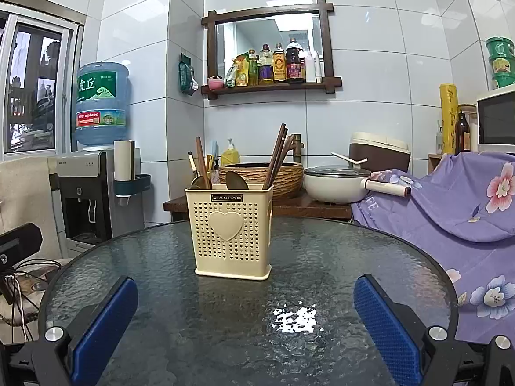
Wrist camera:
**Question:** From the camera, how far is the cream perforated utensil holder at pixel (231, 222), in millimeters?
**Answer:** The depth is 437 millimeters.

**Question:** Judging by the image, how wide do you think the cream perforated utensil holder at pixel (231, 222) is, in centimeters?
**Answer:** About 13.5 centimeters across.

